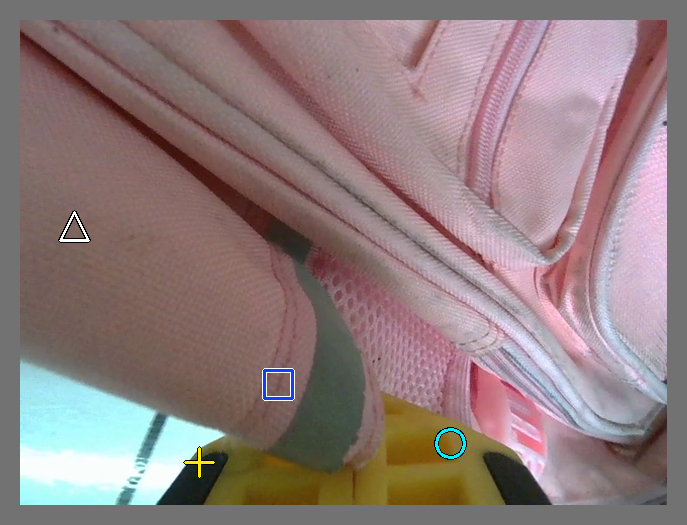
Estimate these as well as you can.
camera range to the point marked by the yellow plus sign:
61 mm
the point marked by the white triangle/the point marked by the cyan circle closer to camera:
the point marked by the white triangle
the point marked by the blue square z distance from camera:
52 mm
